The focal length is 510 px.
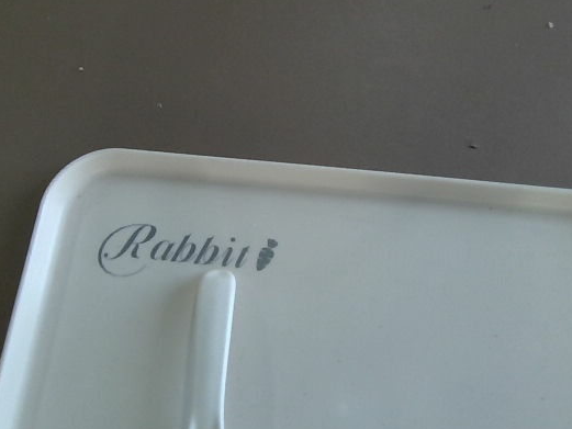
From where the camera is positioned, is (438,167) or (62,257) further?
(438,167)

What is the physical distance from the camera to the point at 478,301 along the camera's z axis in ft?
0.815

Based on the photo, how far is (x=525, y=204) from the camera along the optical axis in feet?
0.858

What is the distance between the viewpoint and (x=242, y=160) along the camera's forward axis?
0.255 metres

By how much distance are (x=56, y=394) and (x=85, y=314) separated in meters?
0.037

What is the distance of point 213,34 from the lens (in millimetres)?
292

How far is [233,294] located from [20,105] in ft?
0.524

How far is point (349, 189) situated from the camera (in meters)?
0.260

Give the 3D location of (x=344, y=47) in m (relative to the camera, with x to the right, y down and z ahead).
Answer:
(0.034, -0.097, 0.292)

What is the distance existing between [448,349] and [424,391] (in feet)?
0.073

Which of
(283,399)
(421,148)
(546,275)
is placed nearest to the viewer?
(283,399)

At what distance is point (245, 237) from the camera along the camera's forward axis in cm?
25.3

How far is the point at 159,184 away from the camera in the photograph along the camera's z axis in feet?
0.848

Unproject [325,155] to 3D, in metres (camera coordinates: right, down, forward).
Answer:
(0.021, -0.032, 0.271)

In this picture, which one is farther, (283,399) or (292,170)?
(292,170)

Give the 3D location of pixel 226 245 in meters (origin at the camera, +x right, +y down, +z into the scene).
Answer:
(-0.029, 0.015, 0.251)

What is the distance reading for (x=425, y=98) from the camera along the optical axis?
0.931 ft

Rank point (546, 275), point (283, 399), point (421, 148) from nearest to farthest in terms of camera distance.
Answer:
1. point (283, 399)
2. point (546, 275)
3. point (421, 148)

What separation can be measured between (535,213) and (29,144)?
0.266m

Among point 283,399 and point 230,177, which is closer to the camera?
point 283,399

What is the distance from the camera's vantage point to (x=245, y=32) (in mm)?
293

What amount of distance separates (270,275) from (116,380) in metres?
0.085

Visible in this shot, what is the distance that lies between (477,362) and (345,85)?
0.515ft
